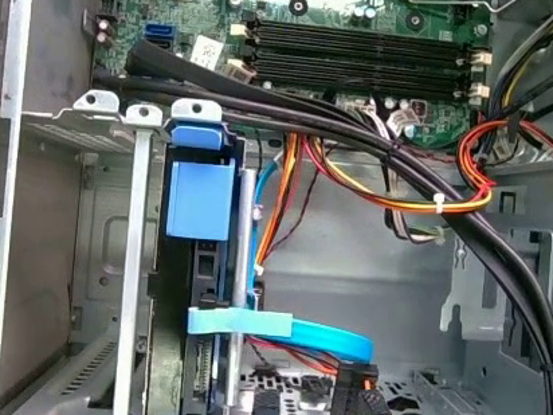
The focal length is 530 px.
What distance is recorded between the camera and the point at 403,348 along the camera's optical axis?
1.150 ft

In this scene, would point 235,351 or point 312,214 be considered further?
point 312,214

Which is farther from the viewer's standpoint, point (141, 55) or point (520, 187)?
point (520, 187)

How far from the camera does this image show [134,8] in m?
0.321

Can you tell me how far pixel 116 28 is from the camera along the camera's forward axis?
320mm

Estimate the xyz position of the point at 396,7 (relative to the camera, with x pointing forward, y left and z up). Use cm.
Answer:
(33.2, -7.6, 12.7)

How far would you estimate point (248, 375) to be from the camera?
1.065 feet

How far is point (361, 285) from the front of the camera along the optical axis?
0.349m

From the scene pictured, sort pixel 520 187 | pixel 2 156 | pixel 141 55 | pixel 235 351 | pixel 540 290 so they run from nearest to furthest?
pixel 2 156, pixel 235 351, pixel 540 290, pixel 141 55, pixel 520 187

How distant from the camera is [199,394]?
0.190 m

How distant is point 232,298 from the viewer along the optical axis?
19.5 centimetres

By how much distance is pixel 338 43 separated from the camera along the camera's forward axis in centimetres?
32.3

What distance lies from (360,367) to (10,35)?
0.556ft

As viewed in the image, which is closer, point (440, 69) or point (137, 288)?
point (137, 288)

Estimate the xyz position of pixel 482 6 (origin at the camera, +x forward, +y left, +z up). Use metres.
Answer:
(0.334, -0.132, 0.129)

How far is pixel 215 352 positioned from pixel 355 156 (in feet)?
0.626

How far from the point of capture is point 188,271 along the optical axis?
0.189 m

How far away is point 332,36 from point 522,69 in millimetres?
124

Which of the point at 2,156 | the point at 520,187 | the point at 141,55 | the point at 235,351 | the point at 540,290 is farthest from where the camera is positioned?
the point at 520,187

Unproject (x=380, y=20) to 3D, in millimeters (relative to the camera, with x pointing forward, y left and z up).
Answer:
(332, -66, 118)

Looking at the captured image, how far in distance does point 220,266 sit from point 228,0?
0.650 feet

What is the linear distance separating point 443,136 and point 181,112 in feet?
0.675

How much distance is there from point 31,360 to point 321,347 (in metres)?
0.148
